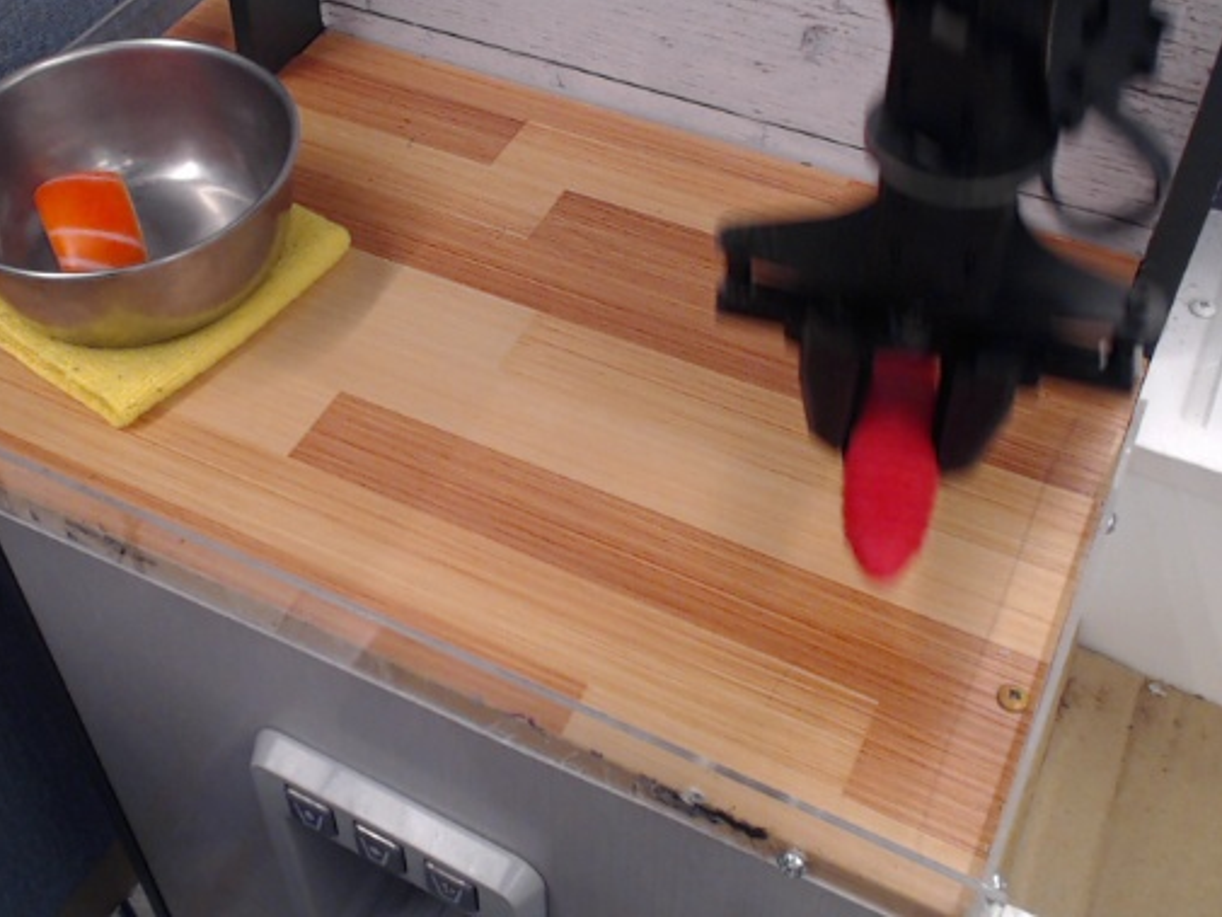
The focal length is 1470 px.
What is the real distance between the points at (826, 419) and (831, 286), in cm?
4.2
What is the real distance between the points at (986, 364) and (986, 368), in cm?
0.2
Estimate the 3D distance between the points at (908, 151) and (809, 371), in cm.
7.8
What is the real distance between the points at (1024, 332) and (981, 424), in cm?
2.9
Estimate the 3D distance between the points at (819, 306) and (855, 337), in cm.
1.2
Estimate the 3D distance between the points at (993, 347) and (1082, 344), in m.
0.02
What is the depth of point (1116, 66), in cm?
29.9
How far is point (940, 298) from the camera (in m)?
0.34
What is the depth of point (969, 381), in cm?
35.9
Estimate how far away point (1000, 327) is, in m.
0.35
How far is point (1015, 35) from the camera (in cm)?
28.5
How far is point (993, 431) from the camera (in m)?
0.37
